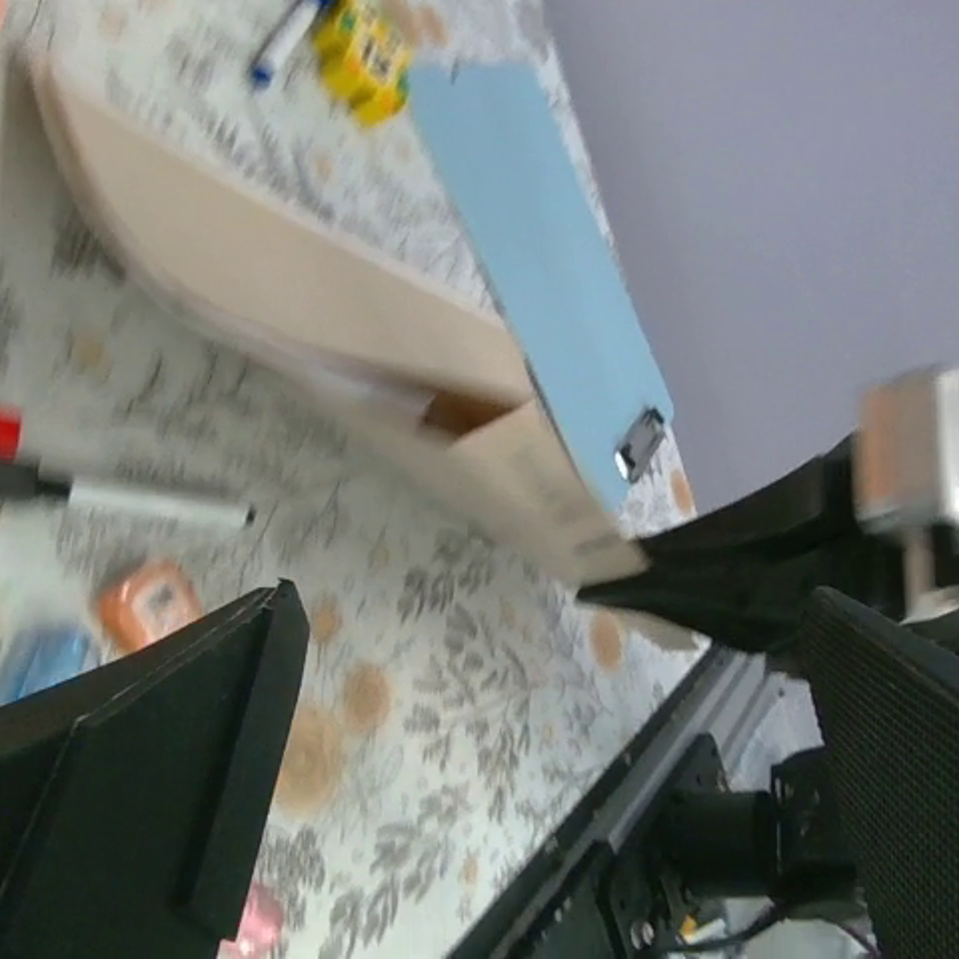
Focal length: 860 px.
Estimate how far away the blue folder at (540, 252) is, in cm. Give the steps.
Physical size ≈ 28.3 cm
Opposite edges: (463, 67), (621, 445)
Apparent size = sqrt((621 - 463)^2 + (445 - 67)^2) = 410 px
Depth = focal length * physical size / apparent size = 860 * 28.3 / 410 = 59.4 cm
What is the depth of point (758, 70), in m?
0.73
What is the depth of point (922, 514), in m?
0.21
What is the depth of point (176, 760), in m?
0.10
